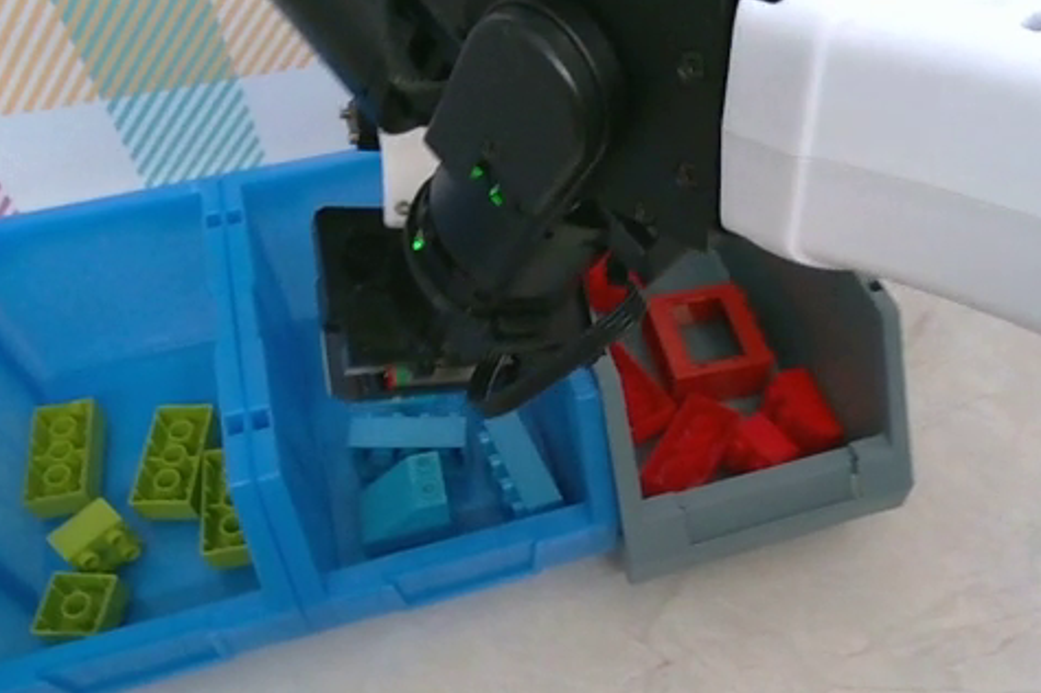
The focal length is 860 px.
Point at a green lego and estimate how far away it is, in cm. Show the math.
Location: (66, 430)
Opposite edges: (29, 456), (101, 462)
Size in the image = sqrt((101 - 29)**2 + (462 - 456)**2) = 72 px
Actual size ~ 3.9 cm
Distance = focal length * actual size / size in the image = 860 * 3.9 / 72 = 46.6 cm
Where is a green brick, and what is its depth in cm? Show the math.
Location: (167, 474)
Opposite edges: (144, 456), (200, 466)
Size in the image = sqrt((200 - 144)**2 + (466 - 456)**2) = 57 px
Actual size ~ 3.1 cm
Distance = focal length * actual size / size in the image = 860 * 3.1 / 57 = 46.8 cm
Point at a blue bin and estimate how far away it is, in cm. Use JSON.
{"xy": [95, 299], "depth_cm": 48.5}
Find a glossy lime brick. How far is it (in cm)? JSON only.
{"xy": [86, 601], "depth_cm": 41.7}
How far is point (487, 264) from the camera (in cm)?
24.6
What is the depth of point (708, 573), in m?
0.457
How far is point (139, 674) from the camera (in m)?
0.392
